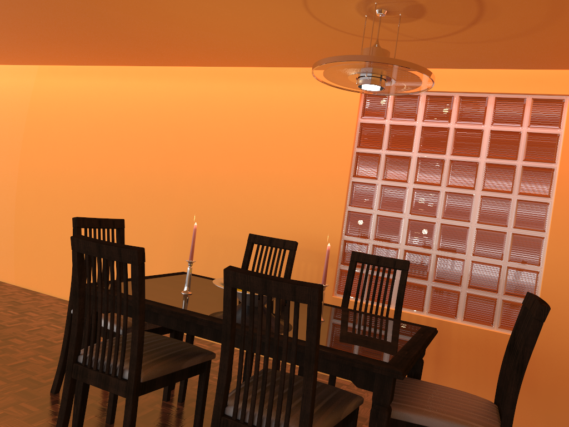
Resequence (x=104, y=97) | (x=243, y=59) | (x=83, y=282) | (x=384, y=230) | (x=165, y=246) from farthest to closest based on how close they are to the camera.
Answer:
(x=104, y=97), (x=165, y=246), (x=384, y=230), (x=243, y=59), (x=83, y=282)

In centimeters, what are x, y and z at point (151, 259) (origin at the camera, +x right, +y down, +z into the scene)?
(-95, 33, 352)

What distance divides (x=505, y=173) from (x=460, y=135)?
31 centimetres

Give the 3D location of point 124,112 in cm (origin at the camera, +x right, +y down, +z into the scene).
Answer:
(-120, -76, 368)

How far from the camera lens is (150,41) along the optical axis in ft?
8.30

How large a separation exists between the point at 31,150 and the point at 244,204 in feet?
6.80

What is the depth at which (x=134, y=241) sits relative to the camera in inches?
142

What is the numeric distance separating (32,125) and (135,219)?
1.36 meters

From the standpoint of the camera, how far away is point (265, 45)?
92.0 inches

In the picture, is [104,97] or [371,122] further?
[104,97]

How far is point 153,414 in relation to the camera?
2146 millimetres

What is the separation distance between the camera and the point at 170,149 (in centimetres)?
349

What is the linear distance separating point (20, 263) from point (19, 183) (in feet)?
2.21

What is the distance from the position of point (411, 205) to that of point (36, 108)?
10.4ft

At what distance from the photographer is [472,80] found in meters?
2.66

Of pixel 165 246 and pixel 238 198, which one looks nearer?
pixel 238 198

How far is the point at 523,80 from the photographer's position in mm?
2555

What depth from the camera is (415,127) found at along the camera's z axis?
9.15 feet

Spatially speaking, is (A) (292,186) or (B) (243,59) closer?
(B) (243,59)

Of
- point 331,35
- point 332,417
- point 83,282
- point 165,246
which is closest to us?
point 332,417

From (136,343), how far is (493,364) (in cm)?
191

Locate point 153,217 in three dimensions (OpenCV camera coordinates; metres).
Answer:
(-0.94, 0.03, 3.53)

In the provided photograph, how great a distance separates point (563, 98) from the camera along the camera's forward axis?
8.15ft
